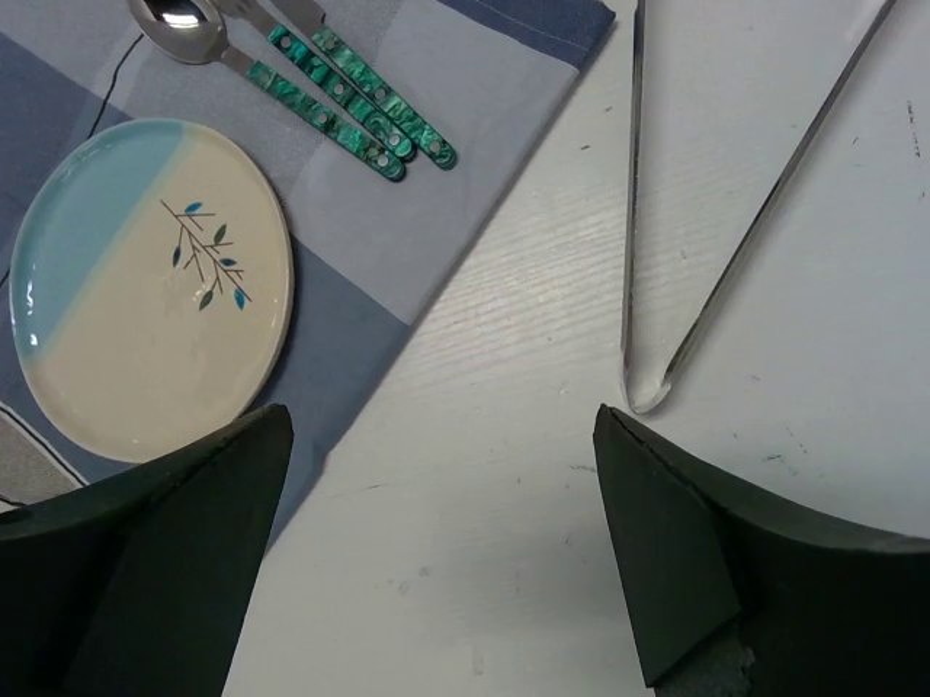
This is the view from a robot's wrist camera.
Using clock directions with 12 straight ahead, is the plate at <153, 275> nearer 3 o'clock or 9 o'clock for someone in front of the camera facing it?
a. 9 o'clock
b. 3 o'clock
b. 3 o'clock
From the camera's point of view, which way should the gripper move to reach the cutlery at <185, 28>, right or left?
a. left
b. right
a. left
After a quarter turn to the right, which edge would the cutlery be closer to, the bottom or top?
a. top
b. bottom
a. top
